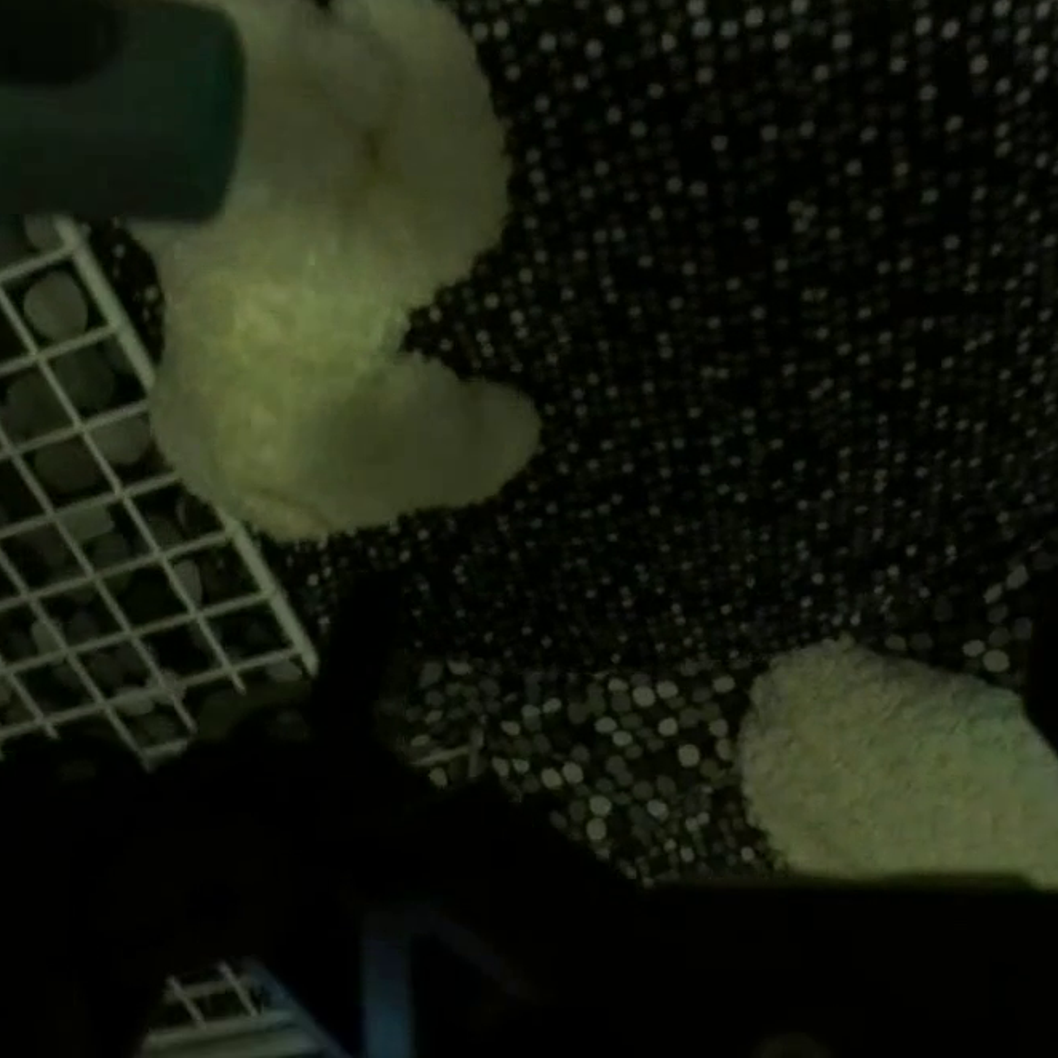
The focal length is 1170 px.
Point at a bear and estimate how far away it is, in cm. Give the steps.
Position in the image: (320, 387)
Edges: (147, 253), (506, 212)
Span in the image = sqrt((506 - 147)**2 + (253 - 212)**2) = 361 px
Real span ~ 9.8 cm
Depth = focal length * real span / span in the image = 1170 * 9.8 / 361 = 31.8 cm
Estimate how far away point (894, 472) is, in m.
0.39
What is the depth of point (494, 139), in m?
0.32
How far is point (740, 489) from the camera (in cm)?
39.2
